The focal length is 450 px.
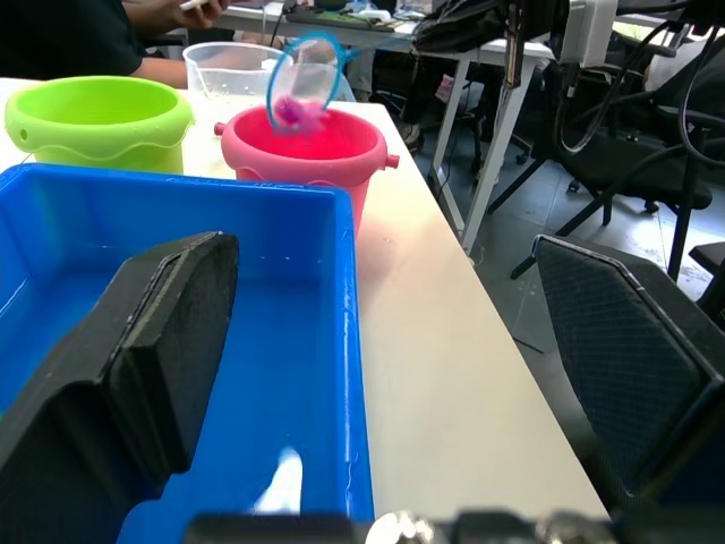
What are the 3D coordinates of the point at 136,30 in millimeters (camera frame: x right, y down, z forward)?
(-512, -549, 1009)

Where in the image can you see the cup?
(232, 70)

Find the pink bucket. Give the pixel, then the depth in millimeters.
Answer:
(307, 143), 337 millimeters

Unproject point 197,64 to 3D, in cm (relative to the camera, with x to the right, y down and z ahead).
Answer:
(-18.3, -23.1, 49.7)

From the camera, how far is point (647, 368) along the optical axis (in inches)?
2.52

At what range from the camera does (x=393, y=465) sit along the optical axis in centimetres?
20.9

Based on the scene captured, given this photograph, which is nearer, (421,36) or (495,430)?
(495,430)

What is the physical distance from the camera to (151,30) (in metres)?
1.007

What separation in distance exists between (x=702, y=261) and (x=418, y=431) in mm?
398

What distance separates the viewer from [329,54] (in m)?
0.315

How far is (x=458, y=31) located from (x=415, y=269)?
0.186 meters

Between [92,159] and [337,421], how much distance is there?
23.3 cm

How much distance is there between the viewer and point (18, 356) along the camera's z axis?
22.5cm

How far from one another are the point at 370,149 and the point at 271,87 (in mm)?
83

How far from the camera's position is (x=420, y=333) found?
0.291 meters

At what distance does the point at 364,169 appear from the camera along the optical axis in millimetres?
281

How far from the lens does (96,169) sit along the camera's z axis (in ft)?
0.853

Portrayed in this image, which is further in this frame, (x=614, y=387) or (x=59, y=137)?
(x=59, y=137)

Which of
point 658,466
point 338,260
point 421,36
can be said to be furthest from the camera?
point 421,36
